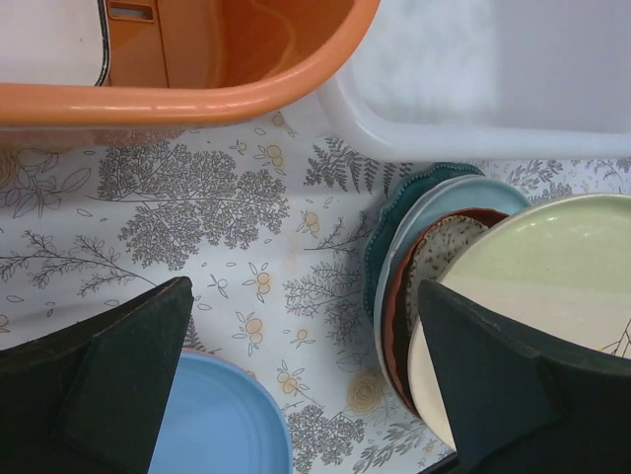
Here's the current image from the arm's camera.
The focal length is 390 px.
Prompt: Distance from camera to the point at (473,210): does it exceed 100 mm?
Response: Yes

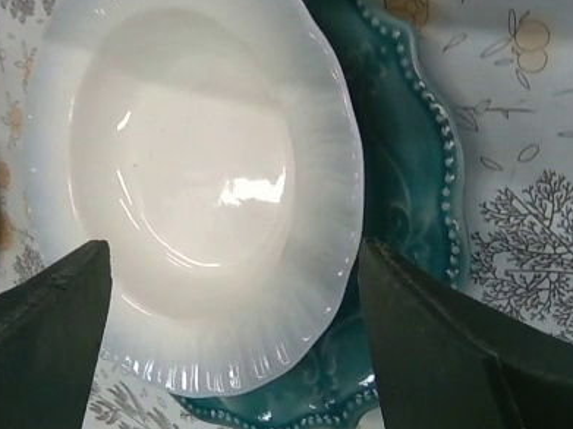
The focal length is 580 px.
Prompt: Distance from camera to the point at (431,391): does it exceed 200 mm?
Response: No

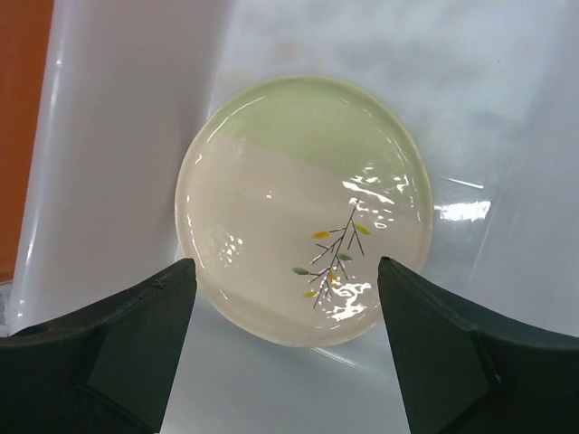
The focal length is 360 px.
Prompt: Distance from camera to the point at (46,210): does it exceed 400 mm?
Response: No

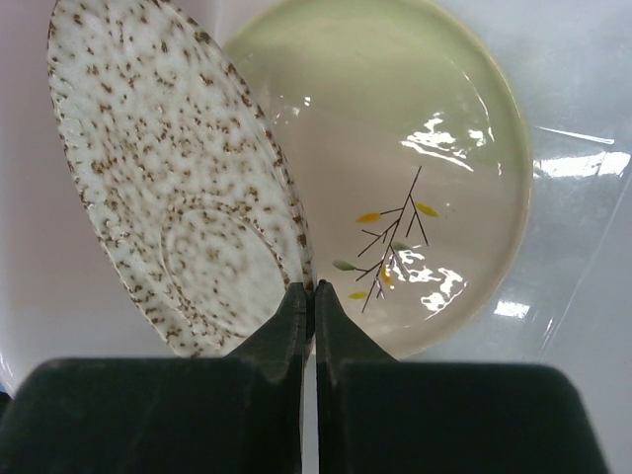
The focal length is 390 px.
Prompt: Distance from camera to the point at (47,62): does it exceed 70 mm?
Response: Yes

